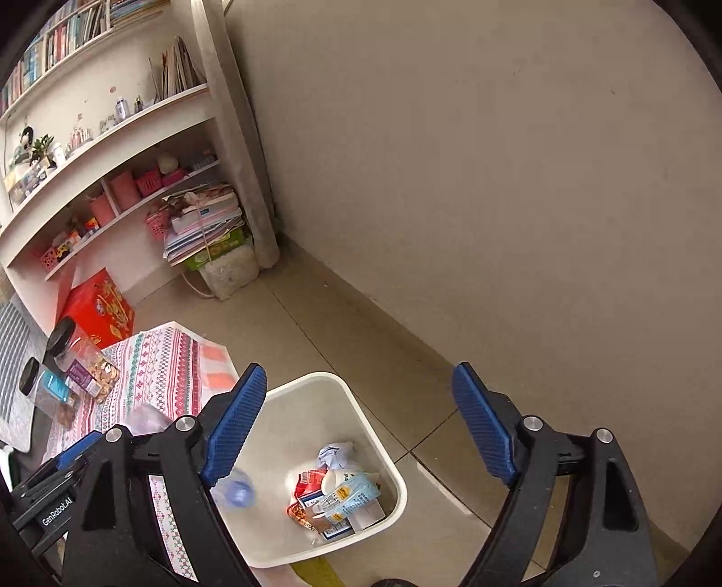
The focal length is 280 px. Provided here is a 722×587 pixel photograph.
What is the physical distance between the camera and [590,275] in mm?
238

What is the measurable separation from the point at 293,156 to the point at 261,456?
71.8 centimetres

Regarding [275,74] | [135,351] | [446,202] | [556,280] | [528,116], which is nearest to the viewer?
[528,116]

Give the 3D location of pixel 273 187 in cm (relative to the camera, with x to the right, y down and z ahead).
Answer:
(-32.1, -39.5, 93.0)

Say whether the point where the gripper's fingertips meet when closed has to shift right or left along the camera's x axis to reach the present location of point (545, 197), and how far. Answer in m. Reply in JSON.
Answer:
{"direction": "right", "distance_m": 0.206}

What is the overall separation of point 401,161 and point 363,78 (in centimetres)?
16.3

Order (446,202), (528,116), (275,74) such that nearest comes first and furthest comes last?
(528,116) → (446,202) → (275,74)

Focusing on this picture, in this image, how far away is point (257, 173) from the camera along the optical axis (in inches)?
34.43

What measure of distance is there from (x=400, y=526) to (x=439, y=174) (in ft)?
1.963

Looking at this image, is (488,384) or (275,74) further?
(275,74)

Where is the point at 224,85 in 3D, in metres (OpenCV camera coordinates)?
(-0.409, -0.625, 0.574)

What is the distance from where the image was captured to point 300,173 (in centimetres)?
70.8

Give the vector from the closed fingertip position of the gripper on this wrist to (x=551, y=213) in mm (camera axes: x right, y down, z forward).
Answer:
(215, -129, 123)

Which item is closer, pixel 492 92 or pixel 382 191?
pixel 492 92

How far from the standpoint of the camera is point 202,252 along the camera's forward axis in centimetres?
84.7

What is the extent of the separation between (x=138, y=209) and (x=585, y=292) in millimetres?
1474

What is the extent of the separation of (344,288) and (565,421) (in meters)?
0.664

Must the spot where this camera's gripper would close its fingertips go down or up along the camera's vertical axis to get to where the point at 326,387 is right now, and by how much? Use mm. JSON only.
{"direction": "down", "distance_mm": 89}

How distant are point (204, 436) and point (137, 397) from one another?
47.1 centimetres

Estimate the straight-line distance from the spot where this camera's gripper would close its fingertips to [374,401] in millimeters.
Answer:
504

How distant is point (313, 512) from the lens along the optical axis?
1.076ft

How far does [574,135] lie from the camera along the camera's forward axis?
181 mm

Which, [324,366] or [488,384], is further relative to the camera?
[324,366]

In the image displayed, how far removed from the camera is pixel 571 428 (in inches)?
12.88

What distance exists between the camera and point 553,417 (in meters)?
0.356

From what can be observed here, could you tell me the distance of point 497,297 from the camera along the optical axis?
0.379 meters

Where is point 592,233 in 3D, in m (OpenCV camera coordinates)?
(0.250, -0.067, 0.217)
